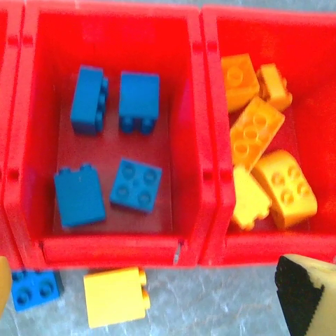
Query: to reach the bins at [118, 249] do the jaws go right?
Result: No
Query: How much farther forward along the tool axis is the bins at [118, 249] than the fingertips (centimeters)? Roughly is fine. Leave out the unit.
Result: 7
